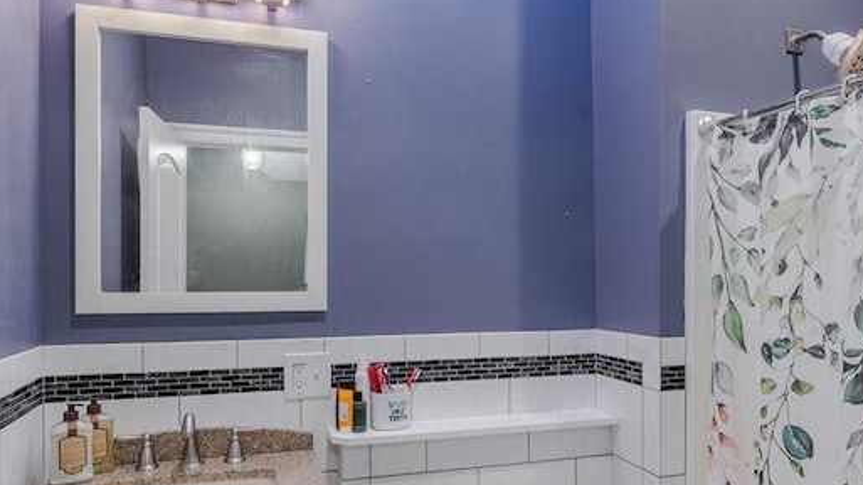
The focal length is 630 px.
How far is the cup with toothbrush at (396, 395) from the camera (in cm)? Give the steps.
Edge pixels: (384, 363), (384, 430)
True size across the line of sight ≈ 18.0 cm
Apparent size = 430 - 363 = 67 px
Distance = focal length * true size / apparent size = 630 * 18.0 / 67 = 169.3 cm
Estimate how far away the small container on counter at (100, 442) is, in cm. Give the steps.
Edge pixels: (96, 399), (105, 474)
True size across the line of sight ≈ 17.8 cm
Apparent size = sqrt((105 - 96)^2 + (474 - 399)^2) = 76 px
Distance = focal length * true size / apparent size = 630 * 17.8 / 76 = 147.6 cm
